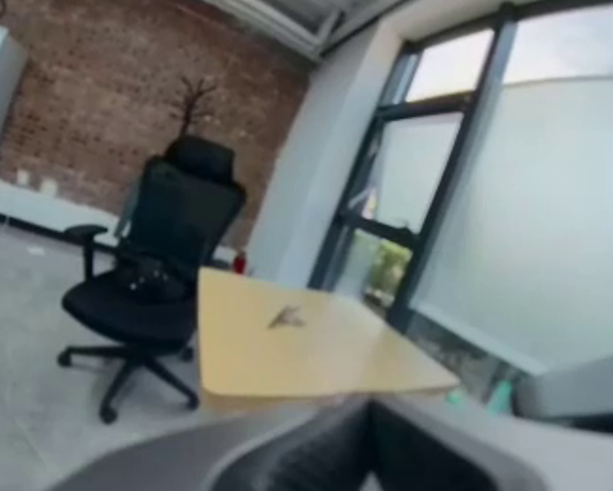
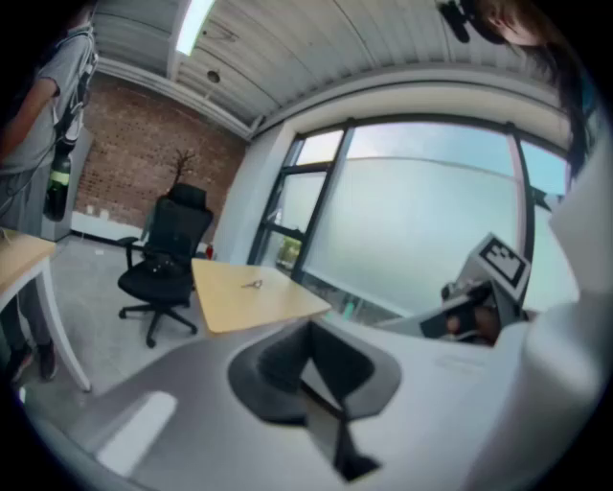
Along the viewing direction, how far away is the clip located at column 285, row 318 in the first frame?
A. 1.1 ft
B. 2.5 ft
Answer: B
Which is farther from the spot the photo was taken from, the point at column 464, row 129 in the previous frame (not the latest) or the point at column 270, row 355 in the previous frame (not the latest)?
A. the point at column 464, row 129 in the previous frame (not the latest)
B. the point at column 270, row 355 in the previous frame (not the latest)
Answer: A
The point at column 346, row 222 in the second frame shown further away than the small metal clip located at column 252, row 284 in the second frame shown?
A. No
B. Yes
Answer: B
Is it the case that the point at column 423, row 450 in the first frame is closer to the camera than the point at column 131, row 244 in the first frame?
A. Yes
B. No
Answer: A
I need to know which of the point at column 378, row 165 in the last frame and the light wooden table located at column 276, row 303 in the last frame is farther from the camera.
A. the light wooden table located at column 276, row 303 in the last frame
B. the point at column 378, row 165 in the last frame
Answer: B
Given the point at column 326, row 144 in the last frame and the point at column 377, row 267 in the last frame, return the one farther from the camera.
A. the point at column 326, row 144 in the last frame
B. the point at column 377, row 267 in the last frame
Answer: A
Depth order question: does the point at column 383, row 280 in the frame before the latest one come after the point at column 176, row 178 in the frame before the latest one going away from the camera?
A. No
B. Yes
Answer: B
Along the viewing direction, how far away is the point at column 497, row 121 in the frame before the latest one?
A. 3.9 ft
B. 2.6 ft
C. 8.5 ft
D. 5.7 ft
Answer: A
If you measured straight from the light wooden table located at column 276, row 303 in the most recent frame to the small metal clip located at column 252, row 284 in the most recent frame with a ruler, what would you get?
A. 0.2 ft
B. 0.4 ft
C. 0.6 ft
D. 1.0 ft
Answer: C
